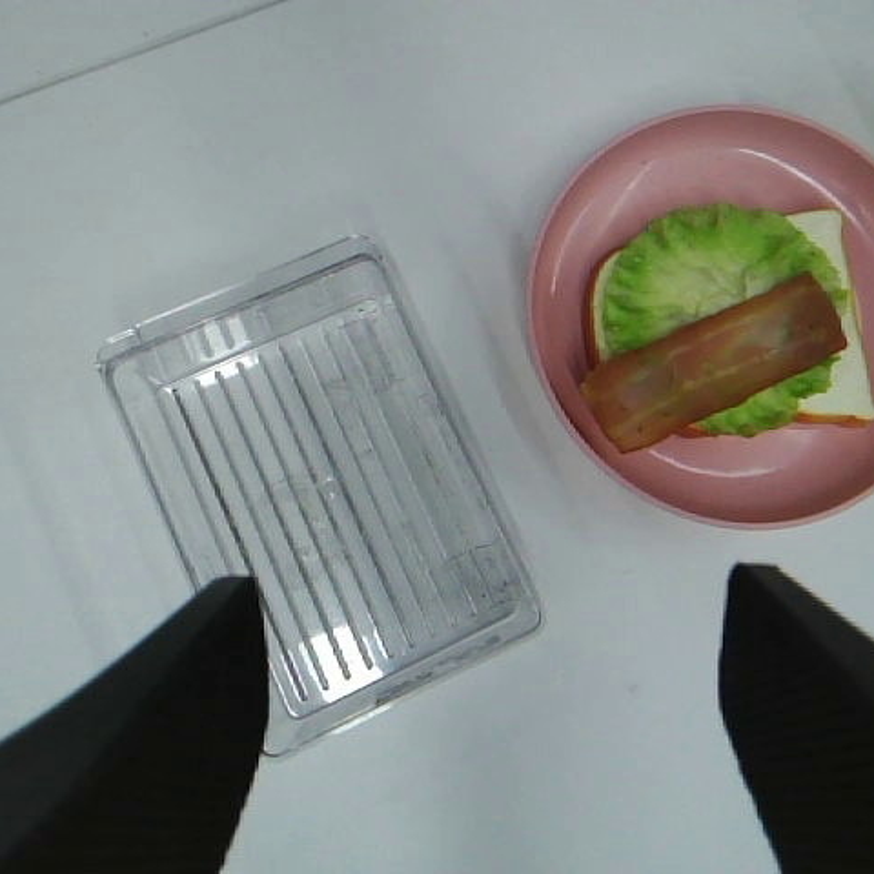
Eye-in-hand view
Operator: Tell me which way, left or right, the TCP should go for the plate located at <749, 155>.
Robot: Right
Operator: Would the gripper still be short of the plate located at <749, 155> after advancing 20 cm in the direction it points? Answer yes or no.
Robot: Yes
